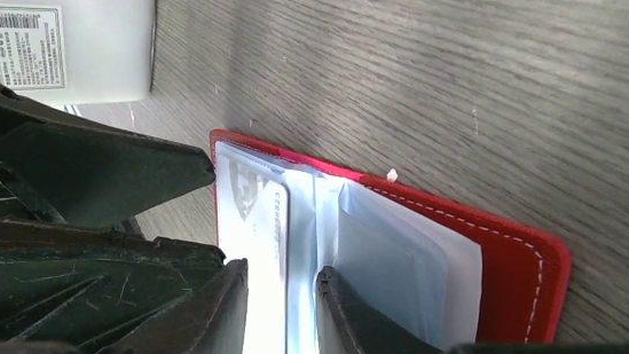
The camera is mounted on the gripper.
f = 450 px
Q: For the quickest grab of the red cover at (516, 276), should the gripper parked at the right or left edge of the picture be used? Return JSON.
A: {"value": "right"}
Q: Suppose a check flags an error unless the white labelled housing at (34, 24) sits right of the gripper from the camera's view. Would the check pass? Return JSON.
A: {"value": "no"}
